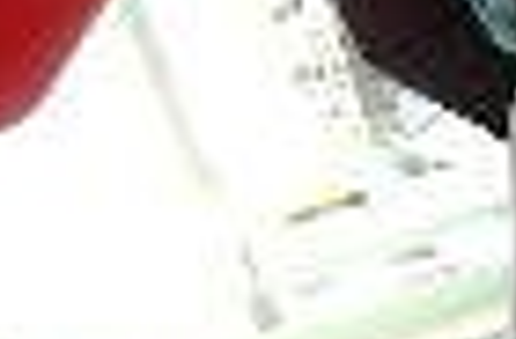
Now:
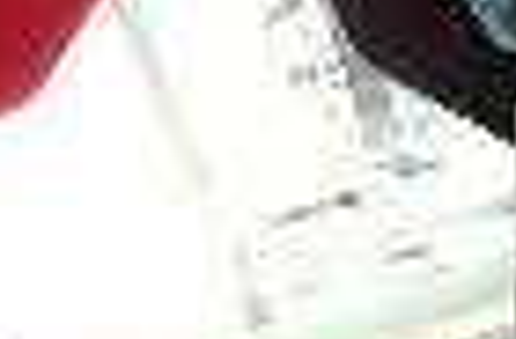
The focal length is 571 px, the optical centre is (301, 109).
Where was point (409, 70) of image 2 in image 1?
[409, 70]
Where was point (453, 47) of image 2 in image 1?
[454, 48]
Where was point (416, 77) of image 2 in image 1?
[416, 78]
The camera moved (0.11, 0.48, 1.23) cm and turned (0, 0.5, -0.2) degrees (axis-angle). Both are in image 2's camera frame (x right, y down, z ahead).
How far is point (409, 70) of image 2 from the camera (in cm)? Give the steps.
Match in image 1: (409, 70)
Lens distortion: small
Without the rotation = (409, 70) rotated by (0, -0.5, 0.2) degrees = (404, 70)
Parallax in x = 404 - 409 = -5 px, too small to triangulate
Depth: about 82.6 cm
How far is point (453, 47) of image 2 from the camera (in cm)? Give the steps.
Match in image 1: (454, 48)
Lens distortion: small
Without the rotation = (454, 48) rotated by (0, -0.5, 0.2) degrees = (449, 49)
Parallax in x = 449 - 453 = -4 px, too small to triangulate
Depth: about 82.2 cm
